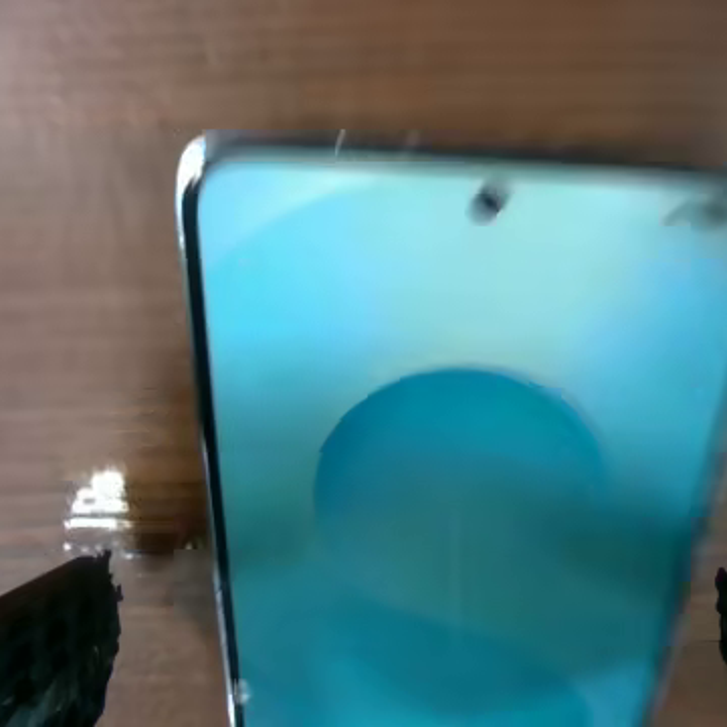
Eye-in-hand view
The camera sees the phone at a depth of 8.1 centimetres.
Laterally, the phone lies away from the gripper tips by 0.7 centimetres right.
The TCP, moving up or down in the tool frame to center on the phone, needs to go 4.2 centimetres up.
